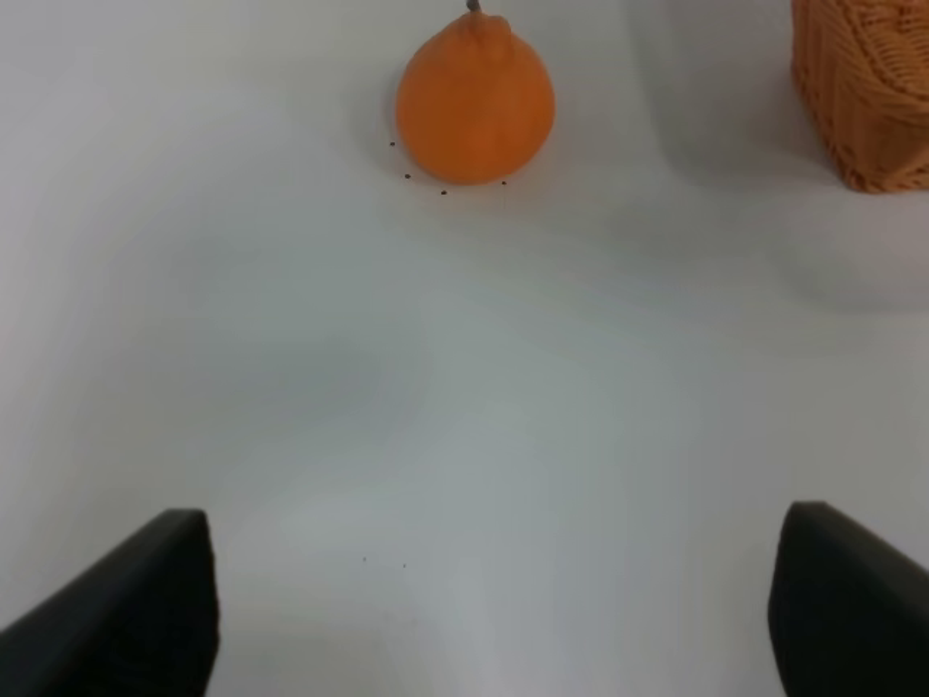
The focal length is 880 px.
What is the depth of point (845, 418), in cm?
39.9
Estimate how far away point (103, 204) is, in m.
0.473
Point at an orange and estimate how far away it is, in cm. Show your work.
Location: (475, 102)
Opposite edges: (416, 161), (531, 49)
Apparent span = sqrt((531 - 416)^2 + (161 - 49)^2) = 161 px
True span: about 8.2 cm
Distance from the camera = focal length * true span / apparent span = 880 * 8.2 / 161 = 44.8 cm
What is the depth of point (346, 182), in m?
0.480
